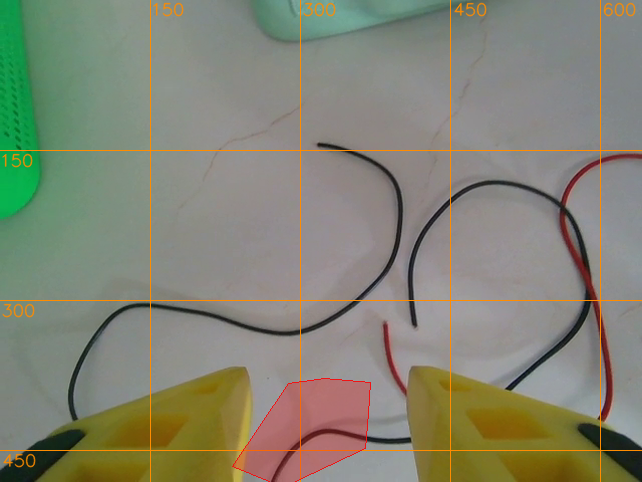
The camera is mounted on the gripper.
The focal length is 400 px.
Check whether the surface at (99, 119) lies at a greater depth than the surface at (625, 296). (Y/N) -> Y
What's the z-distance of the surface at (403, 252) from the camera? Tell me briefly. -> I'd say 26 cm.
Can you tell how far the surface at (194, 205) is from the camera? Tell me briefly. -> 29 cm from the camera.
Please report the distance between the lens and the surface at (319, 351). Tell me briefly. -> Estimated at 25 cm.
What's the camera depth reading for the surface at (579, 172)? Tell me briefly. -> Maybe 26 cm.
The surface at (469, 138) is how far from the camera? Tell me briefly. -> The camera is 27 cm from the surface at (469, 138).
